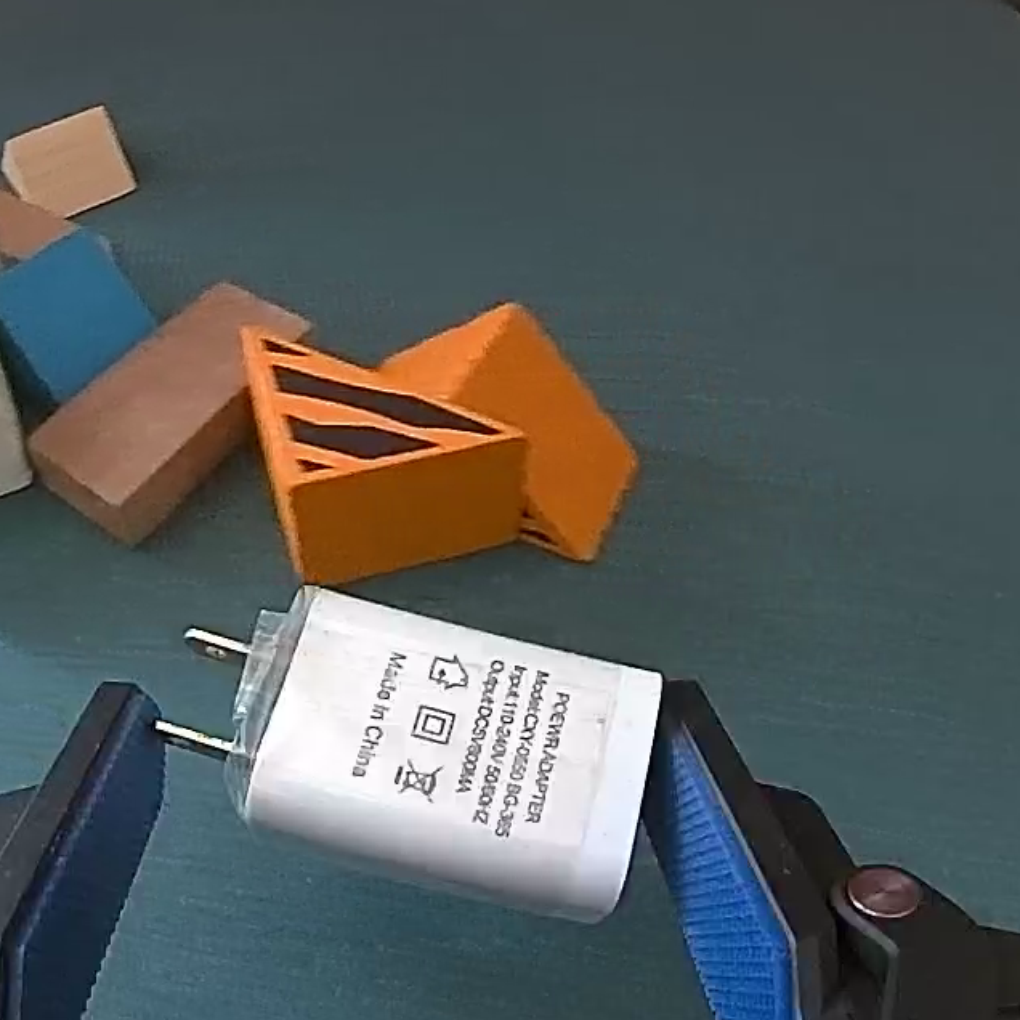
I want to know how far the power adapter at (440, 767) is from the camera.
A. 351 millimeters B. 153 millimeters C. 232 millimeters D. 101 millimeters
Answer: D
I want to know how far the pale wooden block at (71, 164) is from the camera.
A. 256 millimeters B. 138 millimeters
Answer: A
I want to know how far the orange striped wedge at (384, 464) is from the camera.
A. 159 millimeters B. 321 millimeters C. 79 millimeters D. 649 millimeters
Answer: A
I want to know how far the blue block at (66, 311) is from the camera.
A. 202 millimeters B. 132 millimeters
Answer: A
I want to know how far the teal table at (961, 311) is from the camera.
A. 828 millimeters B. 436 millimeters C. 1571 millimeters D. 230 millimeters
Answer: D
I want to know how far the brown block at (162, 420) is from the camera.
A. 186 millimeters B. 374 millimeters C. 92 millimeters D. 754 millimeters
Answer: A
